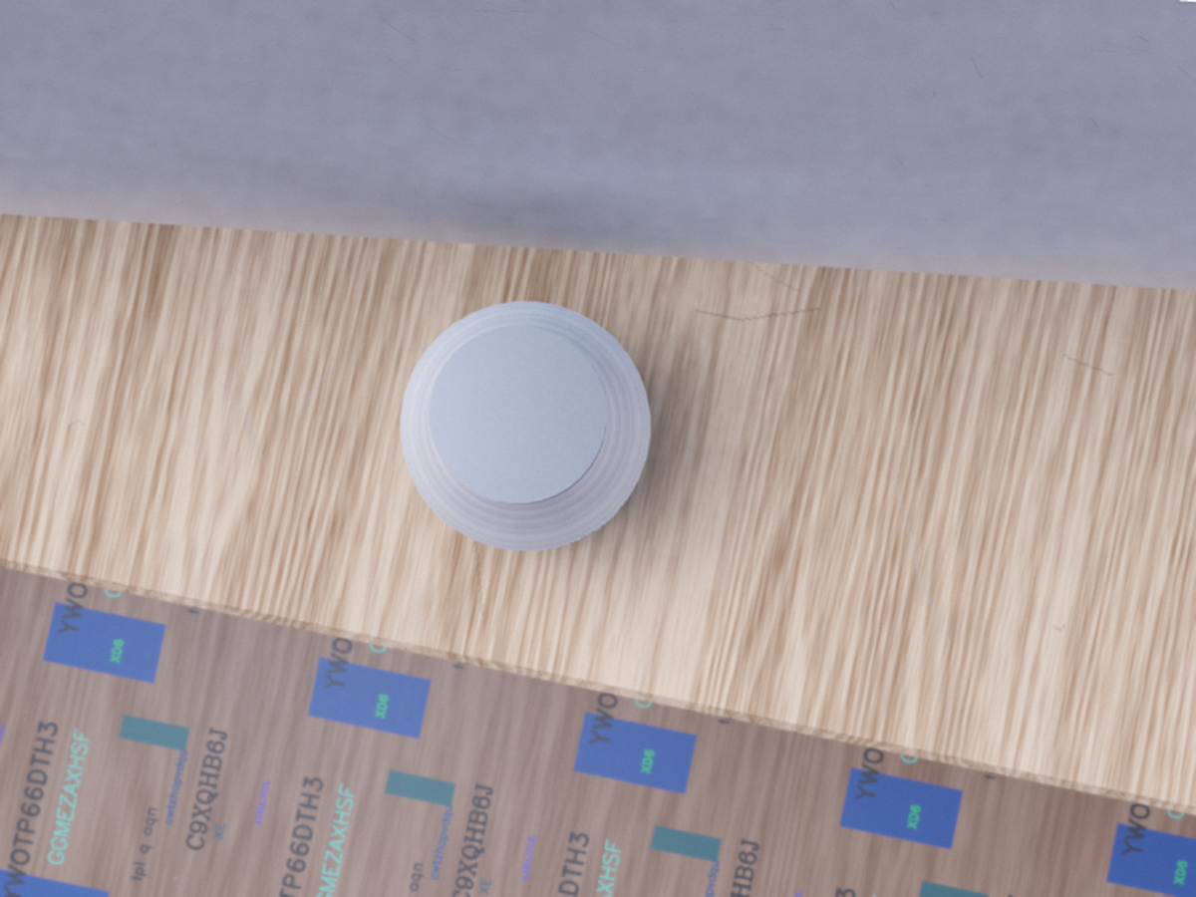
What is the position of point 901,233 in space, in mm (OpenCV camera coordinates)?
(60, -43, 455)

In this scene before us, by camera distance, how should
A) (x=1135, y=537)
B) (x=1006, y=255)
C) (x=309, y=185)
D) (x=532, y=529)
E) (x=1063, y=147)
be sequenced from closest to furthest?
(x=1063, y=147) → (x=532, y=529) → (x=309, y=185) → (x=1006, y=255) → (x=1135, y=537)

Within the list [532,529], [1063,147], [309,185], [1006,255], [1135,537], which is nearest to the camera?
[1063,147]

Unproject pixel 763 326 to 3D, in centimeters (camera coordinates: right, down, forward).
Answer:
(3.7, -2.8, 51.6)

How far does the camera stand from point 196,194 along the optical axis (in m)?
0.465

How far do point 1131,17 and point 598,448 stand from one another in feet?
0.474

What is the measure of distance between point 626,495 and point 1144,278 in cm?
14.6

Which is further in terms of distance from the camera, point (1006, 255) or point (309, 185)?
point (1006, 255)

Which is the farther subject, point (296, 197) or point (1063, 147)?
point (296, 197)

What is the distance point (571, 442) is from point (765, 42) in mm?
111

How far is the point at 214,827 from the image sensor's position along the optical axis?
145.3cm

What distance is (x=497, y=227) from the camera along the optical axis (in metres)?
0.486

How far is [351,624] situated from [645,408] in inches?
4.73

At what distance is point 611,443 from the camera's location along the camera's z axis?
0.408 m

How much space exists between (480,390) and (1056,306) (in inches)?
7.12

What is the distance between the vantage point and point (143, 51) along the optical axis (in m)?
0.322

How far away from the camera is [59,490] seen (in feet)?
1.689

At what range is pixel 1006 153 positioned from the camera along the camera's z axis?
0.359 meters

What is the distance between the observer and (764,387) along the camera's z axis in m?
0.515

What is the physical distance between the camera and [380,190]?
17.44 inches

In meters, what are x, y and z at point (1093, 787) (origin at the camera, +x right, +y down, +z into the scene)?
(0.111, 0.076, 0.513)

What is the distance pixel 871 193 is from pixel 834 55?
0.114 m

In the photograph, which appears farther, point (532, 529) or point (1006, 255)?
point (1006, 255)
